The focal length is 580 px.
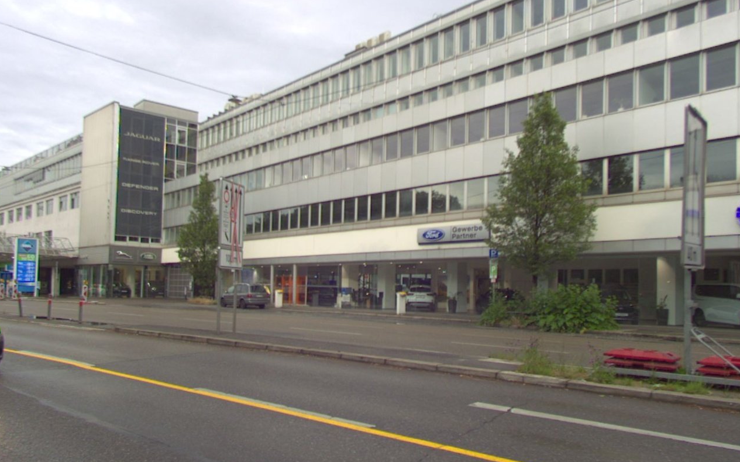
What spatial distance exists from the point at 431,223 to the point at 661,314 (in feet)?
43.5

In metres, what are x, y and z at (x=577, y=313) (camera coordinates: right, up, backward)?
(7.84, -3.05, -22.61)

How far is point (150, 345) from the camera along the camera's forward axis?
12621 mm

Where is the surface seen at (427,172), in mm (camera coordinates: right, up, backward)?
(3227, 3204, -33443)

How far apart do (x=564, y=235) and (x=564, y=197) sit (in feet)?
11.5

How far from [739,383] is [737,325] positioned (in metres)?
20.9

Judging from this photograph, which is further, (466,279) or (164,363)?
(466,279)

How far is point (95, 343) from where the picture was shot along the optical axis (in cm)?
1311

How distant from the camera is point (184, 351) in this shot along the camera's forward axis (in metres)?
11.7

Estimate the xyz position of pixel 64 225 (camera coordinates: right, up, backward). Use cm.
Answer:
(-3534, 64, -6531)

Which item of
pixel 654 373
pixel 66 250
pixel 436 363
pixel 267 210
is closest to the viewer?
pixel 654 373

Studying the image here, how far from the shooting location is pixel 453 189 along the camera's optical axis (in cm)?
3420

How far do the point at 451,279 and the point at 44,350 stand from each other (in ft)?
89.3

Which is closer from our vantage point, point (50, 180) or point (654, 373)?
point (654, 373)

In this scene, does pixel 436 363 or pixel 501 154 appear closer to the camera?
pixel 436 363

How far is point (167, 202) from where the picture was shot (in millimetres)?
60400

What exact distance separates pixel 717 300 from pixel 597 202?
261 inches

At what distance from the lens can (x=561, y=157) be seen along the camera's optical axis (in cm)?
2477

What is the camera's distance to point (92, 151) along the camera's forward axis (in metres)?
60.2

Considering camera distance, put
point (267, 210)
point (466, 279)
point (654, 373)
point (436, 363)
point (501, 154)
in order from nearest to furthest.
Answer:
point (654, 373)
point (436, 363)
point (501, 154)
point (466, 279)
point (267, 210)

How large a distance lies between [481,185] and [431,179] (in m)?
3.44

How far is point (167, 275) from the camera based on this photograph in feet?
194

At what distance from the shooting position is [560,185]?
23982 mm
